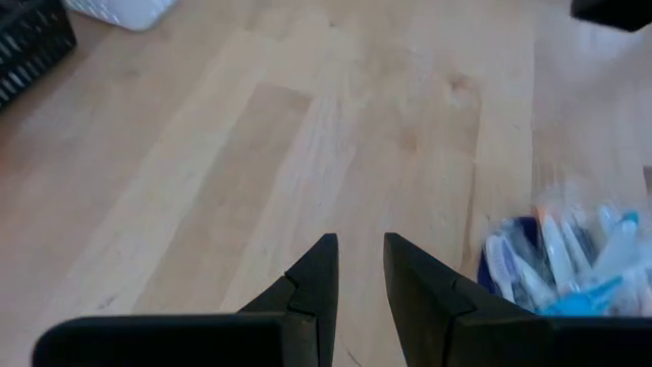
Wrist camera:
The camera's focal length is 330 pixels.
Prompt: Which lies at a shorter distance from the camera: the point at (311, 156) or the point at (79, 347)?
Response: The point at (79, 347).

Prompt: At what distance from the camera does the point at (376, 273) appear, in m?
Response: ~0.214 m.

Prompt: Which one is deeper in the image, the point at (206, 90) or the point at (449, 345)?
Response: The point at (206, 90).

Prompt: How far is the point at (491, 105) from me, looking through this camera, in m?
Response: ~0.291 m.

Prompt: Estimate, in the real 3D scene, the distance from the point at (376, 273) to the point at (206, 90). Give it in m.
Response: ~0.196 m.

